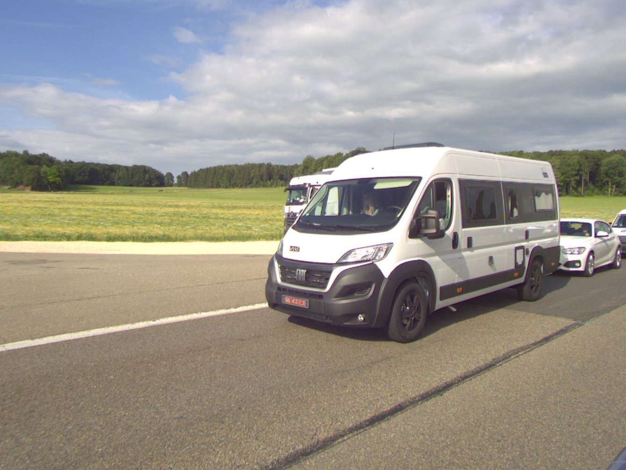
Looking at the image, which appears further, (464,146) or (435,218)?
(464,146)

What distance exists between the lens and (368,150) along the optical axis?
304 inches

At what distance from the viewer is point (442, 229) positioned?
622 cm

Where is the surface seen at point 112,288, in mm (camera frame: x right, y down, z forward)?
(-3994, 1021, 8971)

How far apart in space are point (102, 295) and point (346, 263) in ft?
16.1

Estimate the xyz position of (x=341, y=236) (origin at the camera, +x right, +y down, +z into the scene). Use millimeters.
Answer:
(338, 14, 5736)

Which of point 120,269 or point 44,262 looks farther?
point 44,262

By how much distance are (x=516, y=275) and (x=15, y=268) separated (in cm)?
1175

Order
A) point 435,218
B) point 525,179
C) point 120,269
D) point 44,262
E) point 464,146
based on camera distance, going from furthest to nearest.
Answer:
1. point 44,262
2. point 120,269
3. point 525,179
4. point 464,146
5. point 435,218

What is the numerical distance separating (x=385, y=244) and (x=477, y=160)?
2.44 meters

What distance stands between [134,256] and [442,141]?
1148 cm

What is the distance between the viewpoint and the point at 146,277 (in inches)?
411

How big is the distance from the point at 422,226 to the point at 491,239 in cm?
155

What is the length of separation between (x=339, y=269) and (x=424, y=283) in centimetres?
128

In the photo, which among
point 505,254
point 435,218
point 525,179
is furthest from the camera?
point 525,179

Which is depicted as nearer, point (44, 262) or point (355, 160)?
point (355, 160)

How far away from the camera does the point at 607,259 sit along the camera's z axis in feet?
42.7

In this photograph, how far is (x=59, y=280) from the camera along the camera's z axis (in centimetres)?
988

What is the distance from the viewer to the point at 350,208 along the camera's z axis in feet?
25.7

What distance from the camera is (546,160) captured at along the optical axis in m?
9.06

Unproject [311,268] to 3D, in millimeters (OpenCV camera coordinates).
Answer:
(-30, 405, 5813)

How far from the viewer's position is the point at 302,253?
5.89 meters

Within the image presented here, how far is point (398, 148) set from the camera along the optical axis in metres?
6.87
